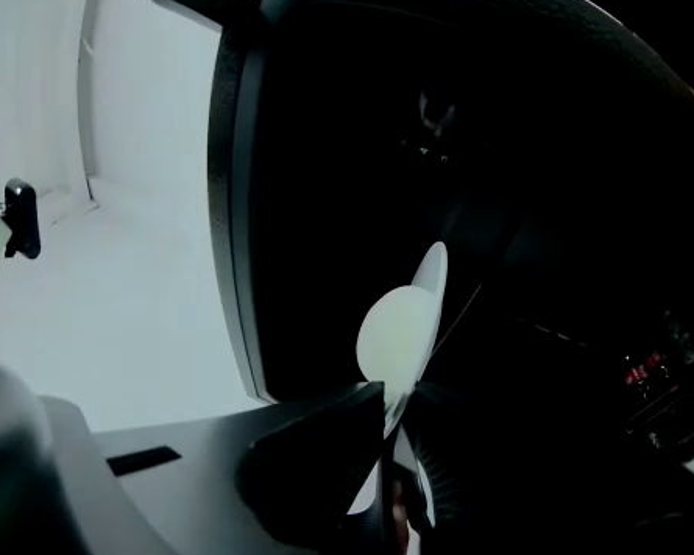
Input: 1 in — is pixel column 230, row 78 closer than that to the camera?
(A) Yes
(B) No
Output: B
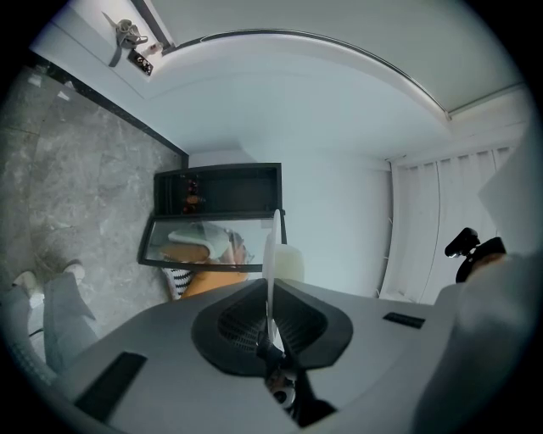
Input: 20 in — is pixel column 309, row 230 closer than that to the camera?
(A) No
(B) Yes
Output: A
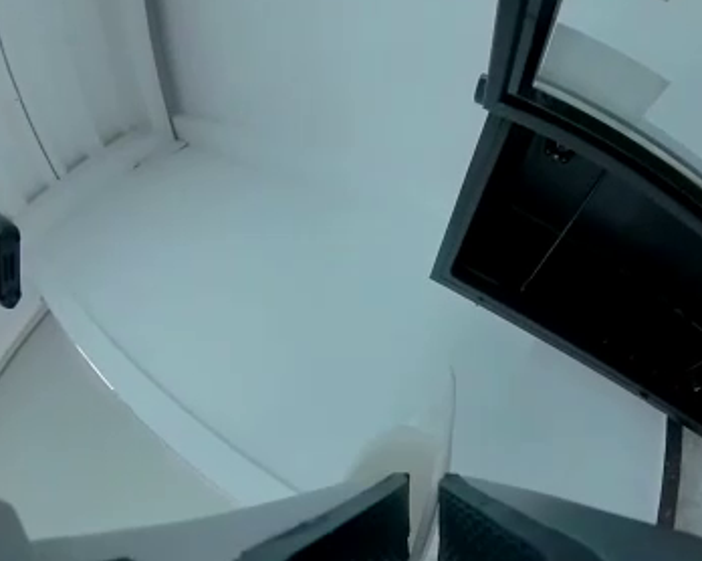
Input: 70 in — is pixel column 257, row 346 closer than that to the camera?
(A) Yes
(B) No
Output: A
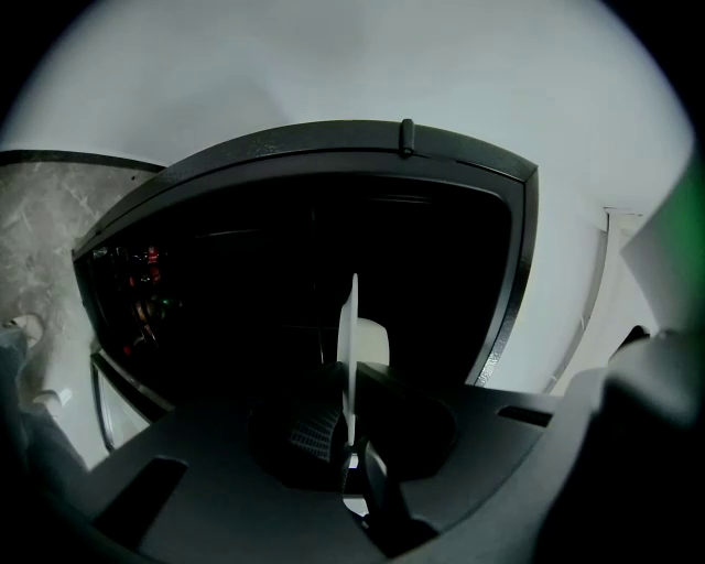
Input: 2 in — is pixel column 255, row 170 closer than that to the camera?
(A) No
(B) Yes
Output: A
